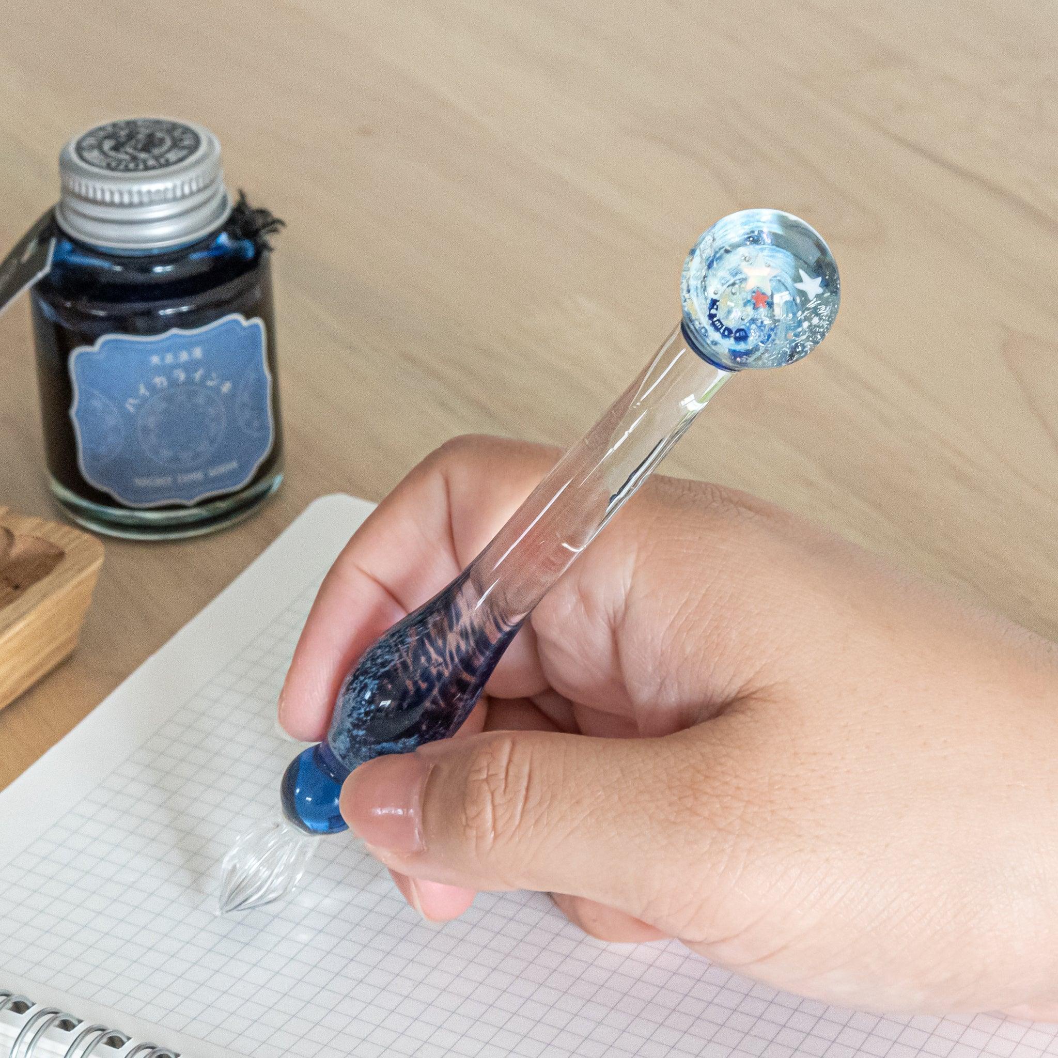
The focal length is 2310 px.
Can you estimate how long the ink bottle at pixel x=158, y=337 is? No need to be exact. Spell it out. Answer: Three inches.
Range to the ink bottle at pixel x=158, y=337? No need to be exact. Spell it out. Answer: Sixteen inches.
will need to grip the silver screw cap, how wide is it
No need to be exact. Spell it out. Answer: One inch.
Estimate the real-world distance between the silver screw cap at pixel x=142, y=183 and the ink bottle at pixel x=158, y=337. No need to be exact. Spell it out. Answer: One inch.
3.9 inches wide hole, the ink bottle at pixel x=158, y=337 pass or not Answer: Yep.
